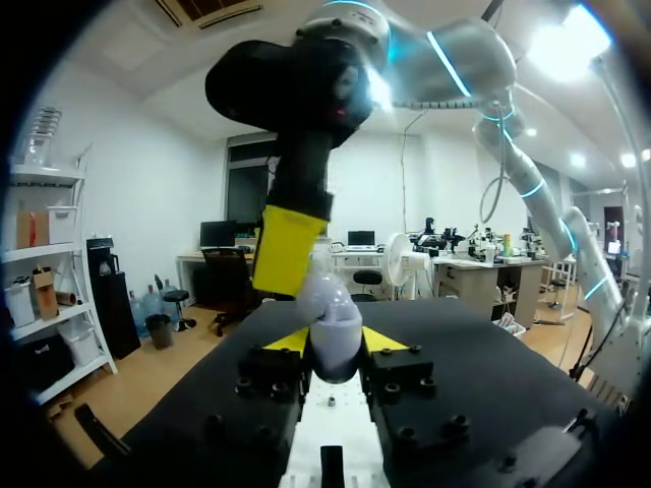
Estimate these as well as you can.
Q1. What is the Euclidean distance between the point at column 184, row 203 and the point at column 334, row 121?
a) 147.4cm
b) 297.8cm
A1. b)

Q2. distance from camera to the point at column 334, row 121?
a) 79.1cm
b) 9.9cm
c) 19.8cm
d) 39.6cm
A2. b)

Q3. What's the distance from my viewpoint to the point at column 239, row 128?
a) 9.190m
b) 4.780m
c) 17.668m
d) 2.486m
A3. d)

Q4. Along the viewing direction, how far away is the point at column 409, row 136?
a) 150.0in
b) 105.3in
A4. b)

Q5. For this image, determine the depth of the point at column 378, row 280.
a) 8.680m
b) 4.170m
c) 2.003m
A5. c)

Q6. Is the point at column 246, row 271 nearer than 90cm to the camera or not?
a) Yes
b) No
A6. b)

